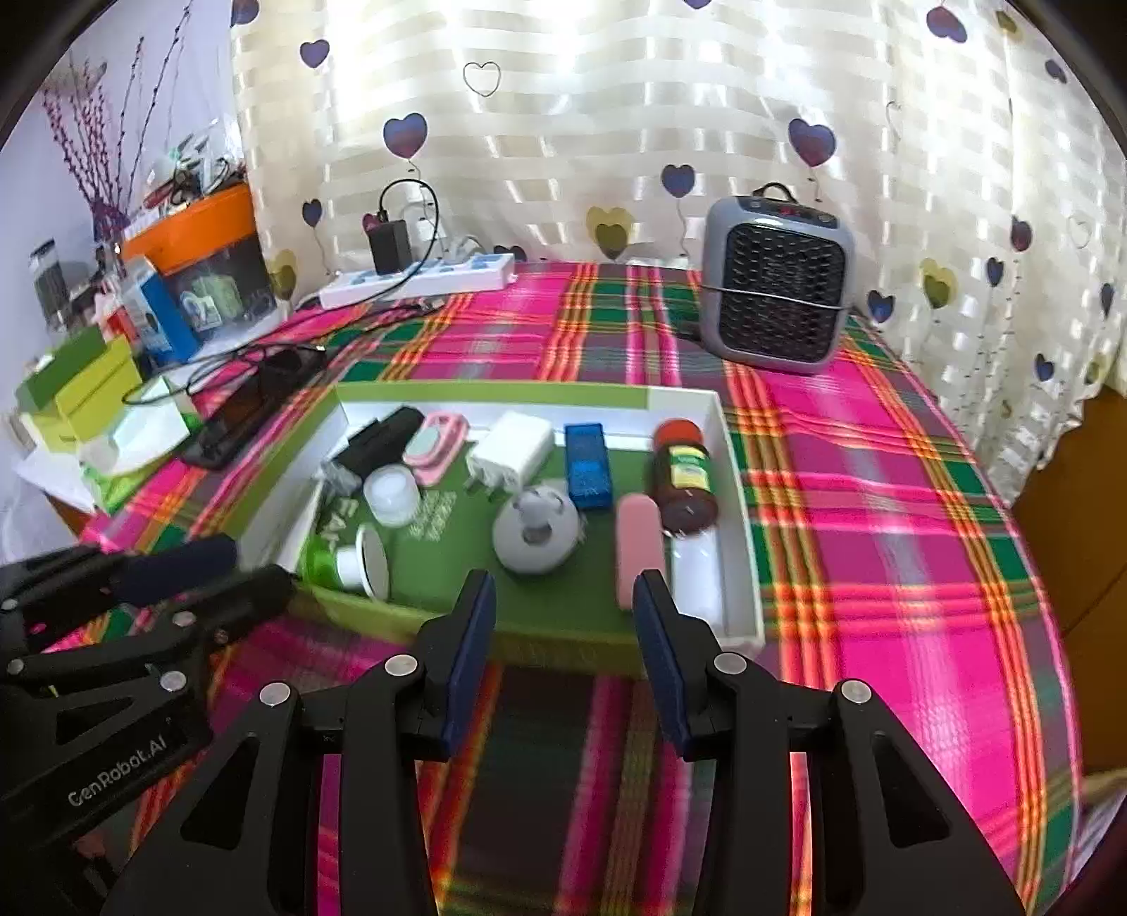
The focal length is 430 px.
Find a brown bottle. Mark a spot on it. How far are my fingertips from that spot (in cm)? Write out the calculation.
Where the fingertips would meet: pixel (564, 592), depth ≈ 12.9 cm
Brown bottle: pixel (682, 466), depth ≈ 18.5 cm
Forward = object depth - fingertip depth = 18.5 - 12.9 = 5.6 cm
Right of the fingertips ≈ 5.3 cm
Down from the fingertips ≈ -3.9 cm
Distance = √(forward² + right² + down²) = √(5.6² + 5.3² + (-3.9)²) = 8.6 cm
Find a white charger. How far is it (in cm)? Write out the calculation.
Pixel: (514, 449)
Opposite edges: (485, 485), (536, 417)
Size in the image = √((536 - 485)² + (485 - 417)²) = 85 px
True size ≈ 4.6 cm
Distance = focal length · true size / size in the image = 430 · 4.6 / 85 = 23.3 cm
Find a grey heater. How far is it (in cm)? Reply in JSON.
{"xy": [776, 258], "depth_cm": 24.6}
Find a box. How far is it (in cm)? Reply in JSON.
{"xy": [272, 516], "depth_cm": 20.1}
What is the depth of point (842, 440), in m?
0.243
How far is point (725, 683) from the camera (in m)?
0.070
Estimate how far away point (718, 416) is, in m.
0.211
